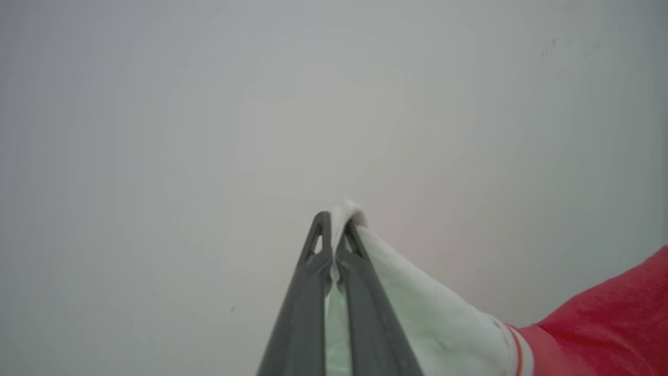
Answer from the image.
Input: Of the surface at column 246, row 224 and the surface at column 460, row 215, is the latter farther from the camera?
Output: yes
Input: What is the Euclidean distance between the surface at column 275, row 118 and the surface at column 171, row 174, in centimetres? Digits only.
Output: 17.4
Input: What's the z-distance of the surface at column 160, row 309 from the camera, in centimetres? Digits only.
Output: 37.9
Input: For this image, determine the depth of the surface at column 275, row 118. (Unit: centimetres) Digits only.
Output: 39.1
Input: Could you estimate how far the surface at column 220, row 35 is from the camera, in centimetres? Digits only.
Output: 36.7
Input: Depth to the surface at column 185, row 62, please. (Unit: centimetres) Digits only.
Output: 36.1
Input: Is the surface at column 171, row 174 less than 20 centimetres out from the lens?
Output: no
